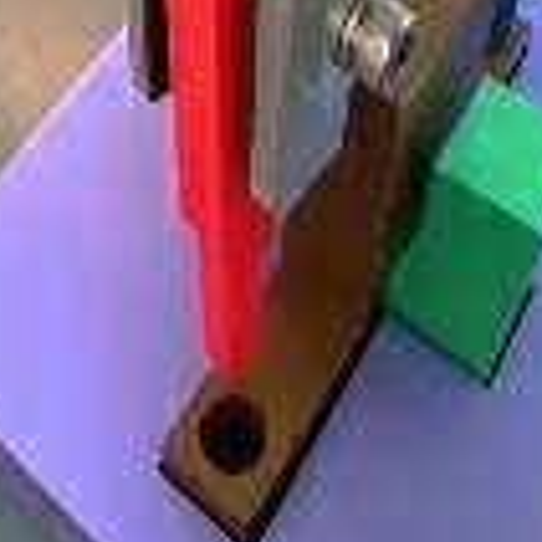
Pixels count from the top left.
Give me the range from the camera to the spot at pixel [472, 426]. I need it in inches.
9 inches

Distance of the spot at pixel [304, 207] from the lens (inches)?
9 inches

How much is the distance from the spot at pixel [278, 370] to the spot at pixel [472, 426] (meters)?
0.06 meters

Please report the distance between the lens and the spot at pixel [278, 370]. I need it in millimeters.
235 millimeters

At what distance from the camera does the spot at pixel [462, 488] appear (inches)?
9 inches

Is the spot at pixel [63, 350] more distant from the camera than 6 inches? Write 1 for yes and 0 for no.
1

